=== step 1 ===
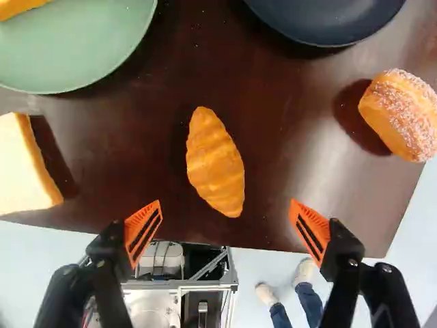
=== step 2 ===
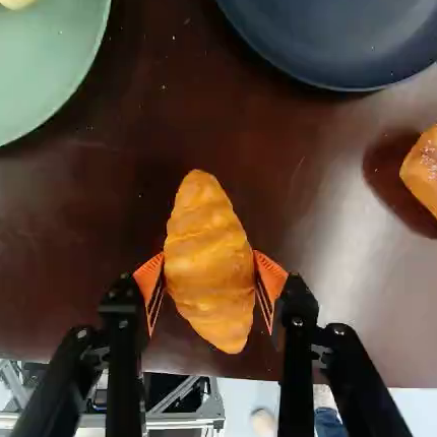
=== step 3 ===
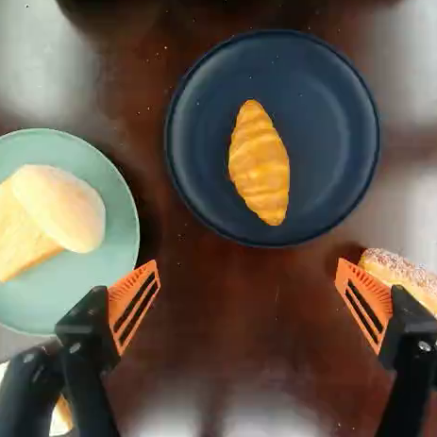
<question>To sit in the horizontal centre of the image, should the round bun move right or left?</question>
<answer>right</answer>
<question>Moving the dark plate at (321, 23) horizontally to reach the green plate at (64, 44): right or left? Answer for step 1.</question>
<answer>left</answer>
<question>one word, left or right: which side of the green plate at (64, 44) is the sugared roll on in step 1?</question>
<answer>right</answer>
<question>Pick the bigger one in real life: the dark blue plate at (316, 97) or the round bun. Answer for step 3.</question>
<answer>the dark blue plate</answer>
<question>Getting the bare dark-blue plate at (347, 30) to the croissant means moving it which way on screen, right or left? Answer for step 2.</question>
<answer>left</answer>
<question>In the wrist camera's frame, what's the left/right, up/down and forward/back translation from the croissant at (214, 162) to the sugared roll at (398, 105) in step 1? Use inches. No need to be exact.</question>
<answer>right 8 inches / up 3 inches / forward 0 inches</answer>
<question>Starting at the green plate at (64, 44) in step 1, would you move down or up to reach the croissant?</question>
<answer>down</answer>
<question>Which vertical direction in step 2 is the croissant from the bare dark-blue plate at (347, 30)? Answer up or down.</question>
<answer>down</answer>
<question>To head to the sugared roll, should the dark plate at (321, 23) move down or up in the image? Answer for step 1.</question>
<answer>down</answer>
